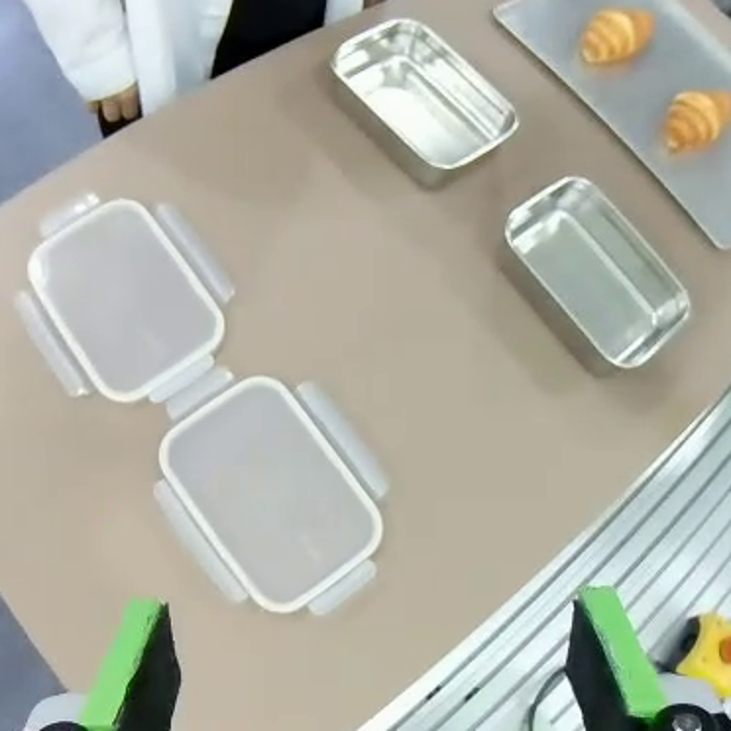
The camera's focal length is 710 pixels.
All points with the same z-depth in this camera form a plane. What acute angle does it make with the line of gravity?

70°

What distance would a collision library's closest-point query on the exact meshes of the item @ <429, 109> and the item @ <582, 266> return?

6.6 centimetres

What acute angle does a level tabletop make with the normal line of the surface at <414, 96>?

87°

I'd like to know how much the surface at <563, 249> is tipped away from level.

2°

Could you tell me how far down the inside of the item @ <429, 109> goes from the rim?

5.1 centimetres

